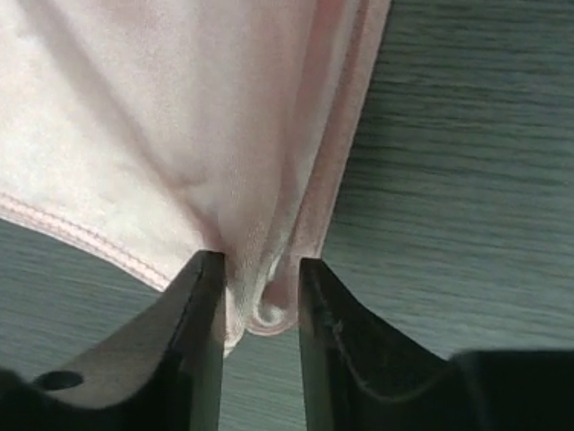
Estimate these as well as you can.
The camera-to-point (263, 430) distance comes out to 216 millimetres.
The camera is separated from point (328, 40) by 127 millimetres.
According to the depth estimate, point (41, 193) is 182 millimetres from the camera.
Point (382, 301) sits 165 millimetres from the camera.
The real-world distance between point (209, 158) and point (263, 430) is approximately 112 millimetres.
